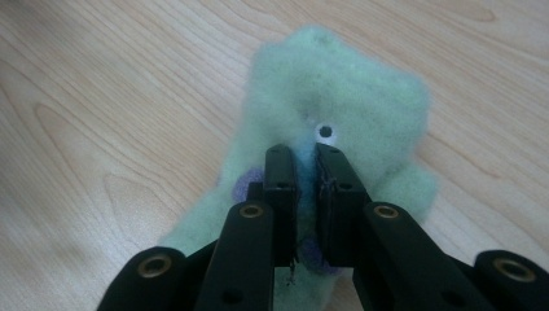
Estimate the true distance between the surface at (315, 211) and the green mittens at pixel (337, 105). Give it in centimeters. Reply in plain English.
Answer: About 3.4 cm, straight-line.
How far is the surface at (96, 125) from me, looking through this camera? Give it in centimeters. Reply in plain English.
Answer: About 14.7 cm.
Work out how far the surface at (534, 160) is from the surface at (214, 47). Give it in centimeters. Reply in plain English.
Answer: 18.3 cm
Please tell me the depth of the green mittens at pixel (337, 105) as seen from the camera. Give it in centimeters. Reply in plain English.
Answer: Around 8.9 cm.
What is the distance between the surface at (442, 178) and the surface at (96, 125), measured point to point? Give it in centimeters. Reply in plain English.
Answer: The distance is about 18.0 cm.
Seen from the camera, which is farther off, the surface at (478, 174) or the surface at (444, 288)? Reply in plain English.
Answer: The surface at (478, 174), it's more distant.
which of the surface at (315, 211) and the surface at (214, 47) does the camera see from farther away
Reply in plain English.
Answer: The surface at (214, 47), it's more distant.
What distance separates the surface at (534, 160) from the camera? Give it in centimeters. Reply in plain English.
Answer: About 14.4 cm from the camera.
